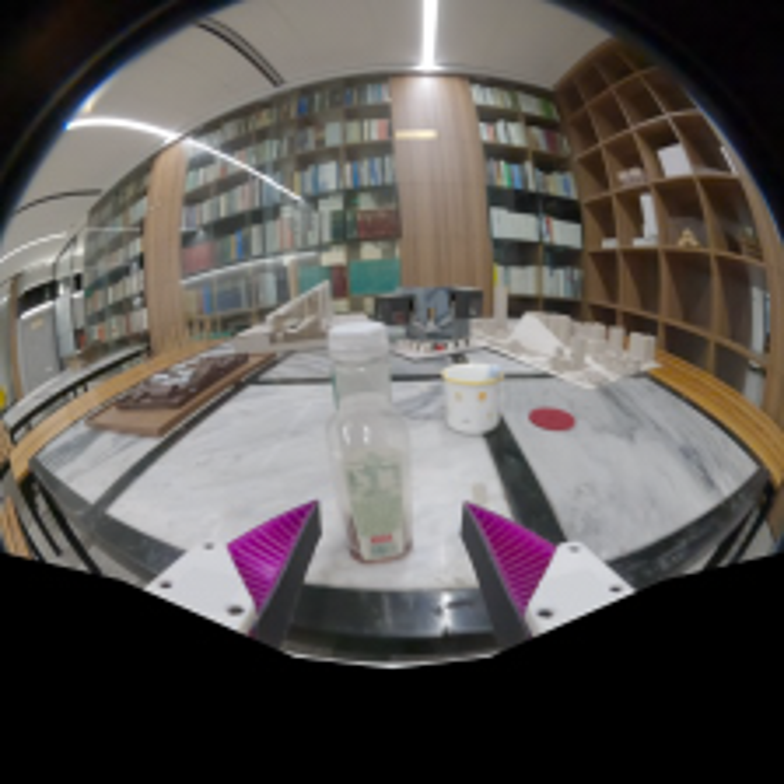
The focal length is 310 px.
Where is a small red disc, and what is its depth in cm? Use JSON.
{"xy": [551, 418], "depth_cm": 49.2}
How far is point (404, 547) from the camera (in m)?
0.245
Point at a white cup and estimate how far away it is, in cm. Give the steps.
Position in the image: (470, 397)
Endpoints: (447, 396), (500, 401)
Size in the image = √((500 − 447)² + (401 − 396)²) = 53 px
Real size ≈ 8.2 cm
Distance = focal length × real size ÷ size in the image = 310 × 8.2 ÷ 53 = 48.0 cm
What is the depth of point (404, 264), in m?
2.344
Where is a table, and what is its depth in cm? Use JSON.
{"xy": [631, 456], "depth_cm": 34.8}
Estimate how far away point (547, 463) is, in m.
0.372
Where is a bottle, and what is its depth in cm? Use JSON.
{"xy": [365, 435], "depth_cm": 20.4}
